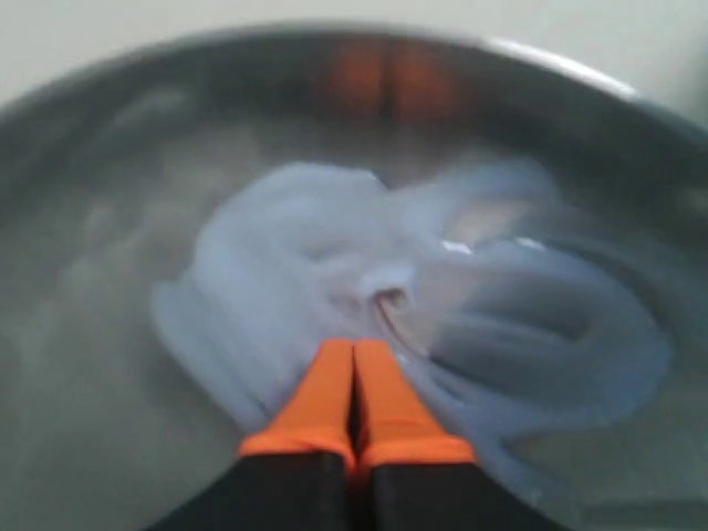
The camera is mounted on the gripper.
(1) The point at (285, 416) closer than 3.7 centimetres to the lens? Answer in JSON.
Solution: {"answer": false}
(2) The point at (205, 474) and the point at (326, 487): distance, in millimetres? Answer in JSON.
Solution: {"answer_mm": 61}
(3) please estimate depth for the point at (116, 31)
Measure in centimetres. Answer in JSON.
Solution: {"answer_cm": 11.0}
